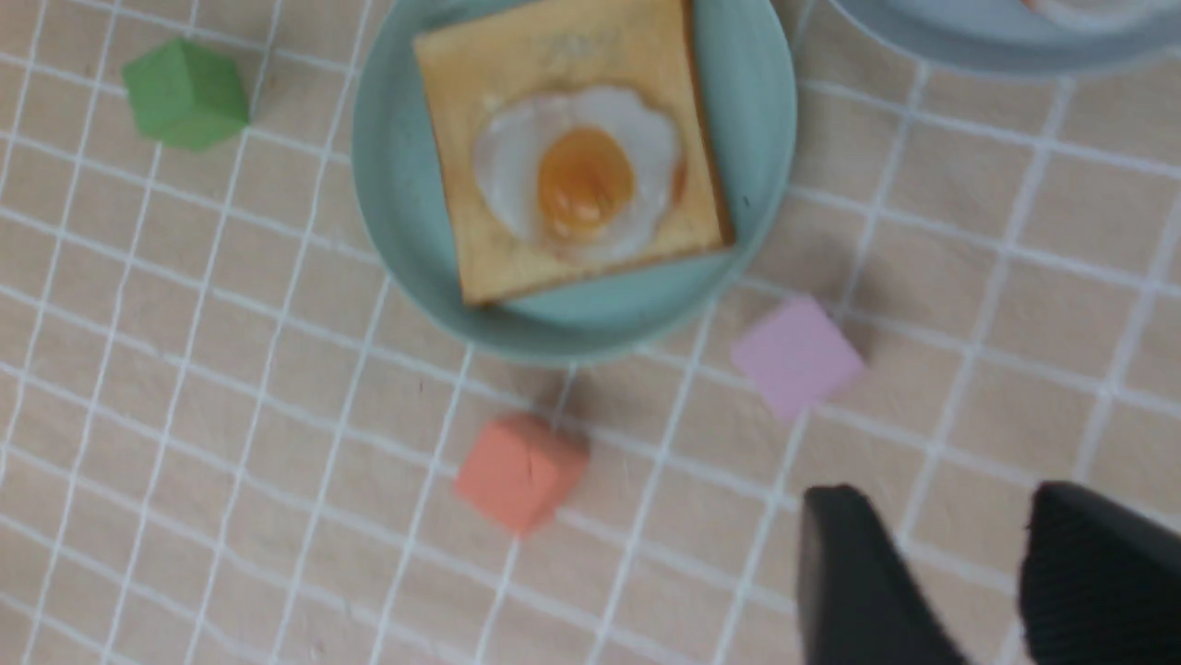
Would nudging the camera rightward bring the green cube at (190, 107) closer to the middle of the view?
no
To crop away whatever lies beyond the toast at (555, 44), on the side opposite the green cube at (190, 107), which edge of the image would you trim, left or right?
right
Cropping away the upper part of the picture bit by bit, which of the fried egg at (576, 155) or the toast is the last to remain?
the fried egg
